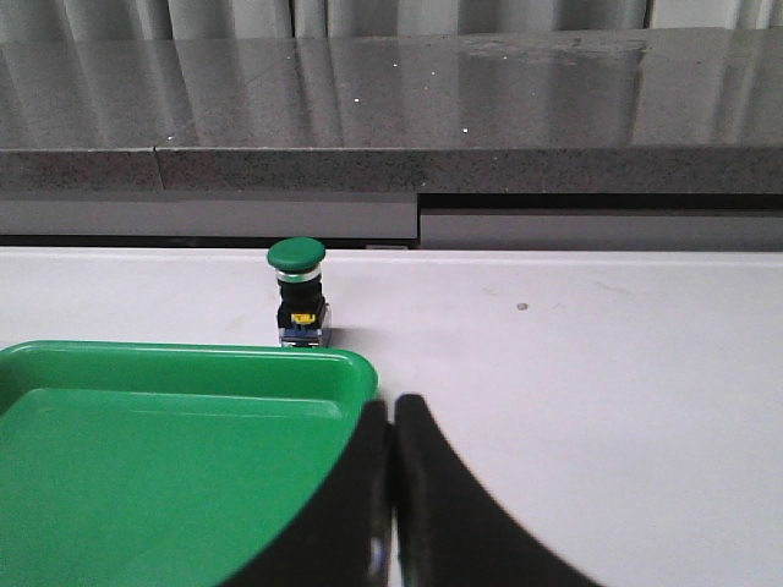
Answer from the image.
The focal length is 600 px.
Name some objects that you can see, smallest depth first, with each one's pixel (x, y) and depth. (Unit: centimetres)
- green tray: [121, 464], 34.0 cm
- black bottle with green cap: [304, 313], 39.6 cm

